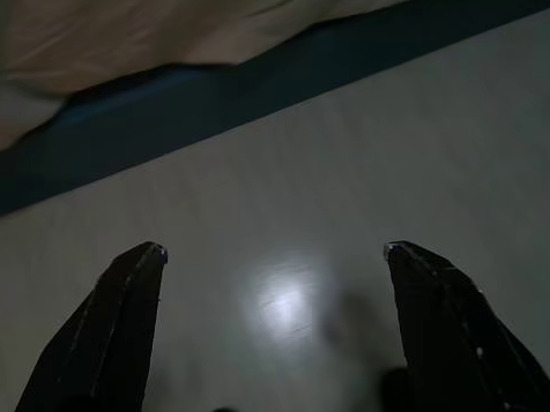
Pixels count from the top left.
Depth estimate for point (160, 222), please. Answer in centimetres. 73.5 cm
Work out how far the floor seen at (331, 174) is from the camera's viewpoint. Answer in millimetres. 784 mm
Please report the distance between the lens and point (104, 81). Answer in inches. 20.9 in
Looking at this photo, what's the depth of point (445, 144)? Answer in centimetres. 84.0 cm
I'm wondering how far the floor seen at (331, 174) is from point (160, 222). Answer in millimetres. 287 mm
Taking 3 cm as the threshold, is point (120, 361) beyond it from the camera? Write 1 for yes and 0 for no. 1
